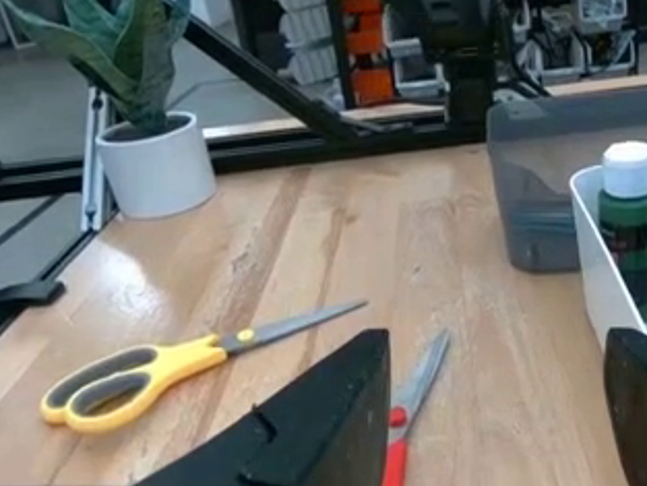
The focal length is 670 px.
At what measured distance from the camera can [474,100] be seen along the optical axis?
0.668m

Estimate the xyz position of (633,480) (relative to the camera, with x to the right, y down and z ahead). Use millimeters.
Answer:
(43, 34, 89)

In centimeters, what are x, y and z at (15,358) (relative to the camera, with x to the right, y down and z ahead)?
(-19.8, 7.6, 47.3)

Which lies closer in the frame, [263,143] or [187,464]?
[187,464]

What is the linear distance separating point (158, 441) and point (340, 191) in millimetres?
328

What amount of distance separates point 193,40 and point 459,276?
0.381 meters

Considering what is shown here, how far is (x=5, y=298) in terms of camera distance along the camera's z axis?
1.763 feet

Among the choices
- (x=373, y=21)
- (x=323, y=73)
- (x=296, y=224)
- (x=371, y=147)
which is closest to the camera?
(x=296, y=224)

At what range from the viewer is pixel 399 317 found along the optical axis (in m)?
0.423

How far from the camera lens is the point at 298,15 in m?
2.799

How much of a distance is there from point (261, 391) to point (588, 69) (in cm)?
211.1

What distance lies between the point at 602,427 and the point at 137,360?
270mm

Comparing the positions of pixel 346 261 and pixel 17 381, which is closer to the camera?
pixel 17 381

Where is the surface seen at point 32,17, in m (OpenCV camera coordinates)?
(-0.227, -0.179, 0.569)

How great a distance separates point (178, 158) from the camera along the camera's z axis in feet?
2.116

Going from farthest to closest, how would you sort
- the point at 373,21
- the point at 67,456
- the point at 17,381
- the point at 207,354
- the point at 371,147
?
1. the point at 373,21
2. the point at 371,147
3. the point at 17,381
4. the point at 207,354
5. the point at 67,456

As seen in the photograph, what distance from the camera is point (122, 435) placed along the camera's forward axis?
0.376 meters

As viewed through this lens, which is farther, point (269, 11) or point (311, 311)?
point (269, 11)

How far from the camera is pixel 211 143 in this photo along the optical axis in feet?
2.544

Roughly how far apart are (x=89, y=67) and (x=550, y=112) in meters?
0.391

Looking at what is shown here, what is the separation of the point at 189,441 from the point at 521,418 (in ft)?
0.558

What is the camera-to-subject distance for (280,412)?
0.250 ft

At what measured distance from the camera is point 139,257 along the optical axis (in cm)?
58.4
